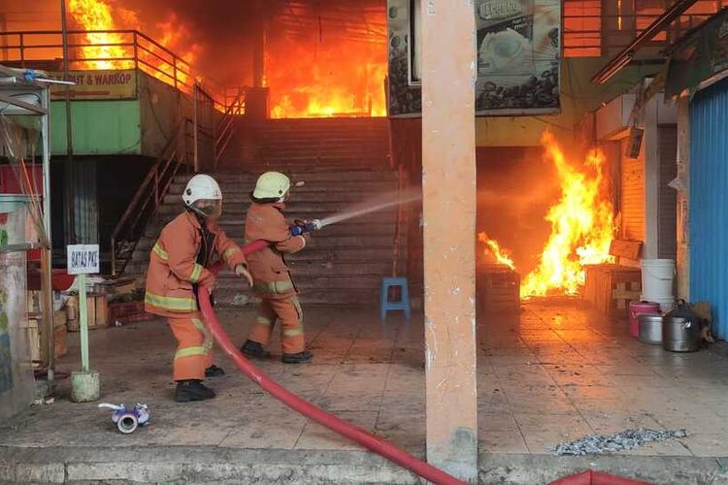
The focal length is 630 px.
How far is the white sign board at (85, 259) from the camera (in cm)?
517.2
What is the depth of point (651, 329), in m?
7.168
